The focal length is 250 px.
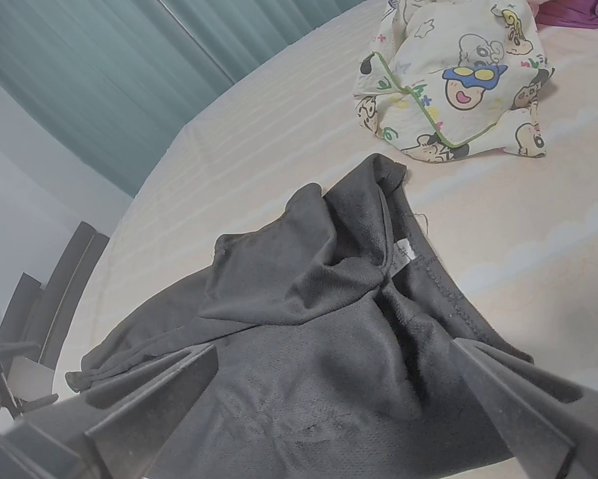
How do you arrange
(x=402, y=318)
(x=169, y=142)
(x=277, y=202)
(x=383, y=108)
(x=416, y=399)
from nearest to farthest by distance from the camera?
(x=416, y=399) < (x=402, y=318) < (x=383, y=108) < (x=277, y=202) < (x=169, y=142)

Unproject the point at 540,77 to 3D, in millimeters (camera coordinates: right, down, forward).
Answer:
(184, -123, 121)

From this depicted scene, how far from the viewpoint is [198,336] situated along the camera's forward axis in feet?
0.77

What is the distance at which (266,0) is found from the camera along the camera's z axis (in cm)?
105.4

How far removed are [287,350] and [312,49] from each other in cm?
85.5

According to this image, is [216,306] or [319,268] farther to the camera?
[216,306]

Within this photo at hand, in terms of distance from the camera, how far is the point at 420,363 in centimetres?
11.0

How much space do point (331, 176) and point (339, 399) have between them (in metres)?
0.20

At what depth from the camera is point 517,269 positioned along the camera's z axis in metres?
0.11

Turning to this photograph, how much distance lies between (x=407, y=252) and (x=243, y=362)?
0.14m

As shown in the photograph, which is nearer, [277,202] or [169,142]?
[277,202]

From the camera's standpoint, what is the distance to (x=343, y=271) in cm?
13.8

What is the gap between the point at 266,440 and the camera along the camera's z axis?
0.13m

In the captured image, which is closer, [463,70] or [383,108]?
[463,70]

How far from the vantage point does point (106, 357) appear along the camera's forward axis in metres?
0.34

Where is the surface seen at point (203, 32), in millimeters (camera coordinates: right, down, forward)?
(-600, -1203, 1196)

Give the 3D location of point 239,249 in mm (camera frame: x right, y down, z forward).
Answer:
(-59, 10, 254)

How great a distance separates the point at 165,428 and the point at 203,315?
17.9 cm

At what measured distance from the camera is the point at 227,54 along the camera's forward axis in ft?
4.30

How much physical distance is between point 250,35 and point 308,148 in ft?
4.67

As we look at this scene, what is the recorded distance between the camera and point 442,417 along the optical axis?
0.09 metres

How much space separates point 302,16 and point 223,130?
3.486 feet

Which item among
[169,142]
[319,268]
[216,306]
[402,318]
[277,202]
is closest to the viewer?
[402,318]
